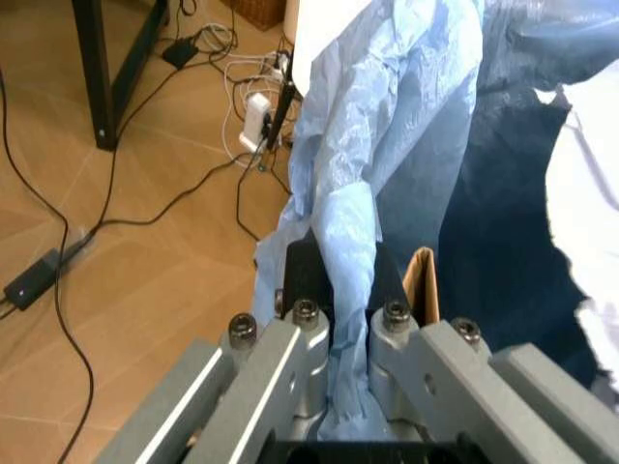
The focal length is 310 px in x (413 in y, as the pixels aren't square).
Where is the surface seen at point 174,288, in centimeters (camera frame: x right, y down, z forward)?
(-39.8, 12.0, 92.3)

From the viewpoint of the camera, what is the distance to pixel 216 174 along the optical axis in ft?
3.874

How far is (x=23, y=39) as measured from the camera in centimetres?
118.5

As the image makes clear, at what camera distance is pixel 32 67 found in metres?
1.138

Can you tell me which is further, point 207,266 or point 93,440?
point 207,266

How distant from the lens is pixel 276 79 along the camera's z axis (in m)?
1.592

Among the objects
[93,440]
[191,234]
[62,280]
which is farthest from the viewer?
[191,234]

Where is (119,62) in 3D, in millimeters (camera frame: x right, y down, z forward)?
(-797, -542, 1303)

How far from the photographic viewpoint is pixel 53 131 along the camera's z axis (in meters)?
1.038

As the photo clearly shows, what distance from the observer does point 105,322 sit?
32.23 inches

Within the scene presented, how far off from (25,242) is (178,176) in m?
0.444

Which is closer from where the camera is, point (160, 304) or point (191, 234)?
point (160, 304)

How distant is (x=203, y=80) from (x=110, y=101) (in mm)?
497

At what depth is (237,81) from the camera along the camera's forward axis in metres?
1.494

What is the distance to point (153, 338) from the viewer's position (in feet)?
2.755

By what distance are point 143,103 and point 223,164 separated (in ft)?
1.228

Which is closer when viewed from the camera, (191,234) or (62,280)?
(62,280)

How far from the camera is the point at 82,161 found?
1.020 m

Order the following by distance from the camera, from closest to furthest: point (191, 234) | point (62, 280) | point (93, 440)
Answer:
point (93, 440) → point (62, 280) → point (191, 234)

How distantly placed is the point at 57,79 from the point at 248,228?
0.826 m

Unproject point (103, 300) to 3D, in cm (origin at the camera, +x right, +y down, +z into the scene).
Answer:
(-55.7, 13.3, 84.3)

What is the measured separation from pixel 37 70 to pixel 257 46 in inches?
38.05

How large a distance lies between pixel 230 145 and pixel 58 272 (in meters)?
0.668
